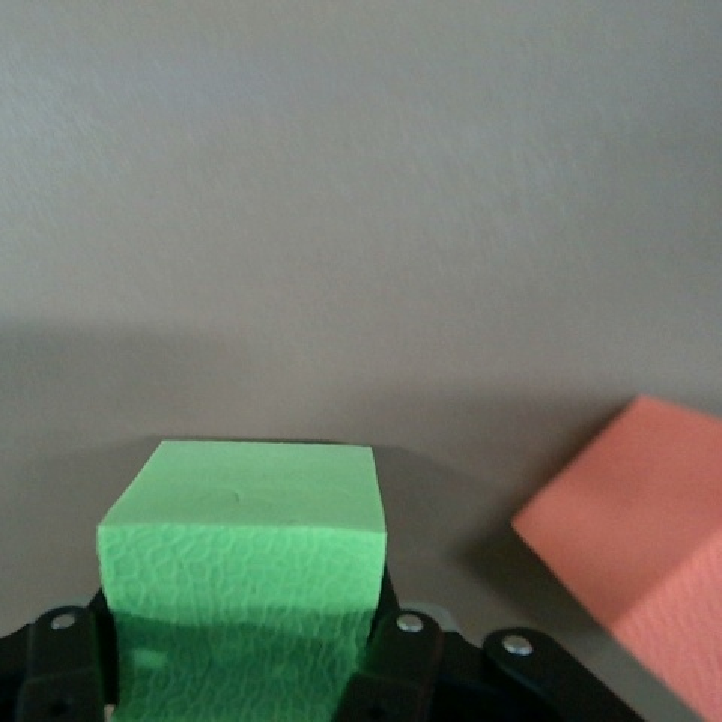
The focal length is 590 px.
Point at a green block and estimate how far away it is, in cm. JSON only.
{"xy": [244, 548], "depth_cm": 11.1}
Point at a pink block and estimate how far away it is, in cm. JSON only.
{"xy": [652, 527], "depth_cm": 14.2}
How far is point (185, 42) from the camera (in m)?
0.164
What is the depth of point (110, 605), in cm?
12.2
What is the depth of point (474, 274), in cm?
17.6
